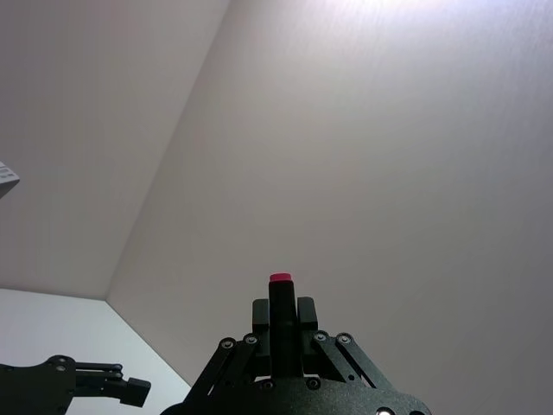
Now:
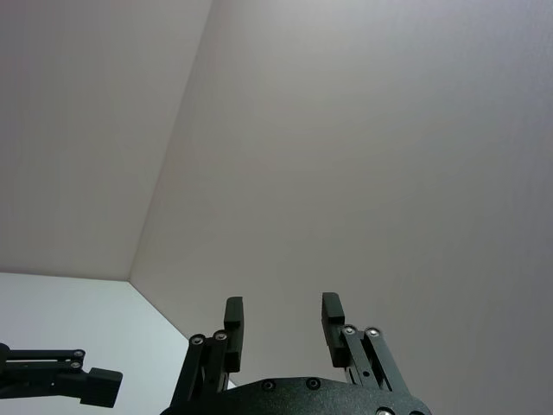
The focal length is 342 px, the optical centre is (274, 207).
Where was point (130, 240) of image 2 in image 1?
[112, 261]
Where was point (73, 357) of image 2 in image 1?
[114, 369]
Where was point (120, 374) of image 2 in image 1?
[148, 383]
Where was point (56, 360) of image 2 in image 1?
[103, 371]
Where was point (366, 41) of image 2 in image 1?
[339, 117]
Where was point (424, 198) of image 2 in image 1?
[375, 253]
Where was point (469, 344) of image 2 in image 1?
[400, 371]
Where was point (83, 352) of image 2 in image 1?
[121, 366]
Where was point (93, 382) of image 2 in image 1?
[130, 388]
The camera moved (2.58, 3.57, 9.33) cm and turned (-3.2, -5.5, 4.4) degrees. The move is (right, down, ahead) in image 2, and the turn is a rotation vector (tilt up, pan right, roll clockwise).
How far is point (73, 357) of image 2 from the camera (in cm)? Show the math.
Same point in image 1: (114, 369)
Lens distortion: small
Corrected for the turn = (114, 369) rotated by (3.2, 5.5, -4.4) degrees = (167, 351)
Parallax in x = 167 - 73 = 94 px
Pixels from centre = 167 - 274 = -107 px
Depth = (focal length * move right - pixels from centre * move ahead) / parallax = (342 * 2.58 - (-107) * 9.33) / 94 = (882.36 - (-998.31)) / 94 = 1880.67 / 94 = 20.0 cm
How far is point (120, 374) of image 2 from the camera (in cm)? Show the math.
Same point in image 1: (148, 383)
Lens distortion: small
Corrected for the turn = (148, 383) rotated by (3.2, 5.5, -4.4) degrees = (199, 362)
Parallax in x = 199 - 120 = 79 px
Pixels from centre = 199 - 274 = -75 px
Depth = (focal length * move right - pixels from centre * move ahead) / parallax = (342 * 2.58 - (-75) * 9.33) / 79 = (882.36 - (-699.75)) / 79 = 1582.11 / 79 = 20.0 cm
